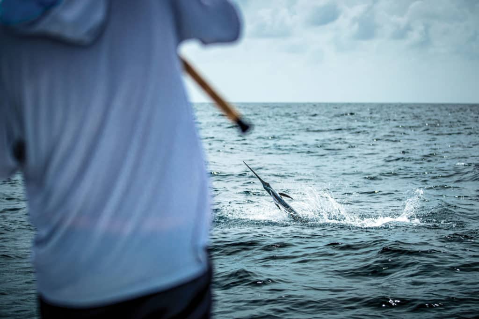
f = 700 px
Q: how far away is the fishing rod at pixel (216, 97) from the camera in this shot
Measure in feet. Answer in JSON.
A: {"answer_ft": 6.7}
